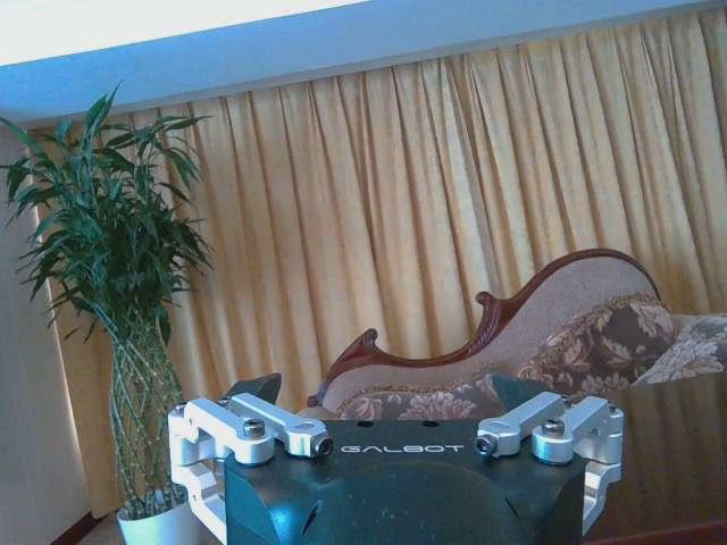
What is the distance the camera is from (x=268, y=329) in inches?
103.89

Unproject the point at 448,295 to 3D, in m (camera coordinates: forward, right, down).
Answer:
(2.631, 0.486, 0.101)

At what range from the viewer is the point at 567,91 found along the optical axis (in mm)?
2684

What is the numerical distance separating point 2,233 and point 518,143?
2.915 m

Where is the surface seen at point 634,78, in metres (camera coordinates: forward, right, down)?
(2.696, 1.635, -1.216)

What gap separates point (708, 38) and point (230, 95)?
9.496 feet

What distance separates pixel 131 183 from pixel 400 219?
4.669 feet

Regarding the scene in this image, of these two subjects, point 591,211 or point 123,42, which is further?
point 591,211

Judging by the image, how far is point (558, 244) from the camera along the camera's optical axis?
268.3 centimetres

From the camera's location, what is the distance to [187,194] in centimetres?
263.5

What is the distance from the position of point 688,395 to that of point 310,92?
8.049 ft

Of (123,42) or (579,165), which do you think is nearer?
(123,42)

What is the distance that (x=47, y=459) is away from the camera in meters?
2.376

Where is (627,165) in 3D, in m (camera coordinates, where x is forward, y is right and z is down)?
(2.668, 1.575, -0.682)

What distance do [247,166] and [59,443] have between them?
6.205ft

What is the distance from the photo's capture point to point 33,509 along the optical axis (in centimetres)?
223.9

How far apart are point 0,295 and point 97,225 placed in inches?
37.53

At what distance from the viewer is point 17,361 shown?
230.6 cm

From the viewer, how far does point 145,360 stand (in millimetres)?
1923

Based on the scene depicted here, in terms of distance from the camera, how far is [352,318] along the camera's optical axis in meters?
2.659

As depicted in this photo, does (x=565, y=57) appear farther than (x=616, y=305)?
Yes
